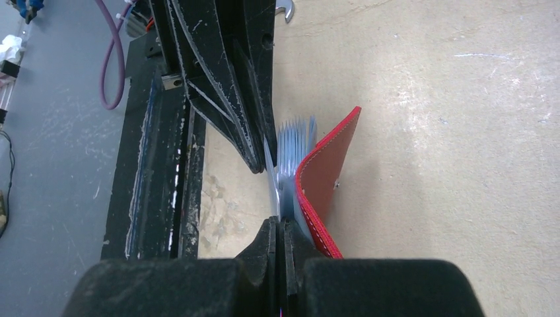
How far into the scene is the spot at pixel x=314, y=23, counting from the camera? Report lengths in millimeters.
The depth is 299mm.
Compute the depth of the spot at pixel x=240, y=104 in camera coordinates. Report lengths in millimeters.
I'd estimate 176mm.
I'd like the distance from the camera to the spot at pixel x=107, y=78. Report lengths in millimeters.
It's roughly 447mm from the lens.
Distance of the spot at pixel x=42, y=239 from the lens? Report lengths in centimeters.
It's about 41.3cm away.
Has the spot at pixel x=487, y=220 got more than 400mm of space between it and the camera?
no
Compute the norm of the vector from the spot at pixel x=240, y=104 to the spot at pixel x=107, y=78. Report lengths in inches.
approx 15.0in
